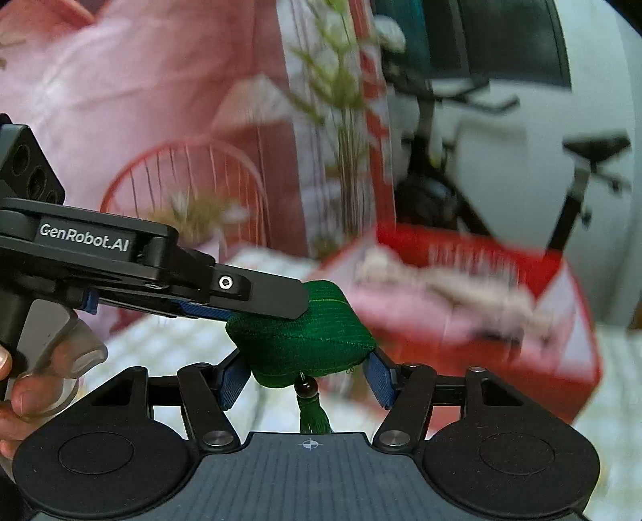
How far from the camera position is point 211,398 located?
0.073 meters

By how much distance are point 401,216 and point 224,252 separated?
28.94 inches

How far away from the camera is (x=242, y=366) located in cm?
11.9

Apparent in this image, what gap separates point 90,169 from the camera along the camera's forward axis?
45.2 cm

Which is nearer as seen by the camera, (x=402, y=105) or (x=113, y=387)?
(x=113, y=387)

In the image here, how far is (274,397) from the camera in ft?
1.125

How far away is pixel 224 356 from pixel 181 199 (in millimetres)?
379

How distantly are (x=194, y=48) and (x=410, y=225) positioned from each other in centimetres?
96.0

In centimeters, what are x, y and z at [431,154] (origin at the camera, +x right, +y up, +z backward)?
(44.7, 45.6, -95.3)

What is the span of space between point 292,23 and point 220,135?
1.297 feet

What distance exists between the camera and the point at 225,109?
586mm

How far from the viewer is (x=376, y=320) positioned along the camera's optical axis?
33.1cm

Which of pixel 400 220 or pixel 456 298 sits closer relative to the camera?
pixel 456 298

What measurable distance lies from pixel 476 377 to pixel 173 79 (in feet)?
2.301

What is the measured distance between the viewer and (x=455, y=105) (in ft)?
3.304

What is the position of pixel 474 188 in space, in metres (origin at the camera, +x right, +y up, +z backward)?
(0.715, 0.397, -1.099)

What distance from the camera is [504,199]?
1004 millimetres

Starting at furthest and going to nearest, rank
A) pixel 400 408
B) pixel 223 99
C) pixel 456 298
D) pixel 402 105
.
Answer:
1. pixel 402 105
2. pixel 223 99
3. pixel 456 298
4. pixel 400 408

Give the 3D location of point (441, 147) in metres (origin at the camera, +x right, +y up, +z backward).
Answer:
(0.490, 0.487, -0.938)

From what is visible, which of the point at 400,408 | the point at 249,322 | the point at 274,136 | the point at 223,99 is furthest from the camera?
the point at 274,136

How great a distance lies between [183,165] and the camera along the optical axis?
1.900 ft

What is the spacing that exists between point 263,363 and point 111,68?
661mm

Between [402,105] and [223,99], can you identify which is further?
[402,105]
